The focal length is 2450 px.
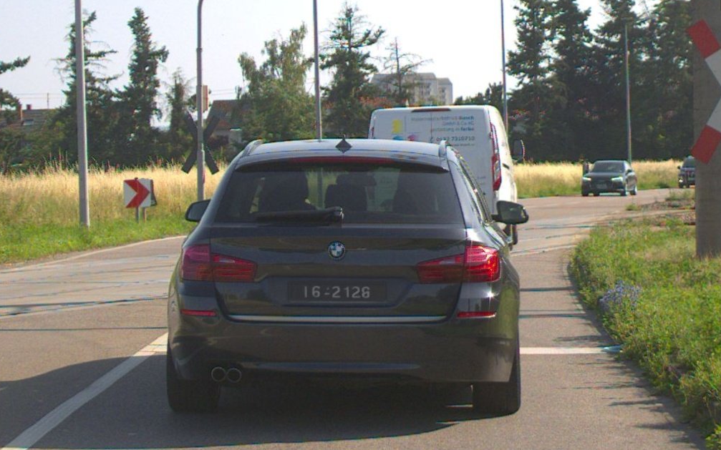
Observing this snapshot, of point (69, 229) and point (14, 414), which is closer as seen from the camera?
point (14, 414)

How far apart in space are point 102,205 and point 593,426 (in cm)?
3201

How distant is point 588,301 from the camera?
72.9ft

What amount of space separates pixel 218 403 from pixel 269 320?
0.88 m

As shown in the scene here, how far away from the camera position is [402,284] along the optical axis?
38.7 ft

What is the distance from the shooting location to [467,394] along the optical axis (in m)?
12.6

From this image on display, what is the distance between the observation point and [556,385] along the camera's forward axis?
14.7 metres

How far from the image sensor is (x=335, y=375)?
11845mm

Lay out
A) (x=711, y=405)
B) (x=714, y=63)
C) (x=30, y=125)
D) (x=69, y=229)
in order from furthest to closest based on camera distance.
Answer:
(x=69, y=229), (x=30, y=125), (x=714, y=63), (x=711, y=405)

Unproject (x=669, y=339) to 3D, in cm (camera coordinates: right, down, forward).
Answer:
(194, 71, 1541)

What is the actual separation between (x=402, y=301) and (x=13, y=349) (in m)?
5.72

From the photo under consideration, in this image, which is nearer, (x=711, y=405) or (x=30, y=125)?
(x=711, y=405)

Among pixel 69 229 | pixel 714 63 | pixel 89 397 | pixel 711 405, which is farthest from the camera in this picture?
pixel 69 229

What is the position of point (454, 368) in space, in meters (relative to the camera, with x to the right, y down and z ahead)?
(0.45, 0.69, 11.81)

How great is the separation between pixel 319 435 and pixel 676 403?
8.00 ft

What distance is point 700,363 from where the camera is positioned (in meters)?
14.1

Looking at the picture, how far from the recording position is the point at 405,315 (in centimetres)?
1181

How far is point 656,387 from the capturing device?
14617mm

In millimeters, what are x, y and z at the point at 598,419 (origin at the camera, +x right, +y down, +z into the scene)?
(1257, 1022, 13026)

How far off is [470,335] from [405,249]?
1.69 feet

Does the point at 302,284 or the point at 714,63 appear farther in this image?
the point at 714,63

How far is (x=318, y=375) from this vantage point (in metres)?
11.8

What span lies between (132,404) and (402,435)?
2.00 meters
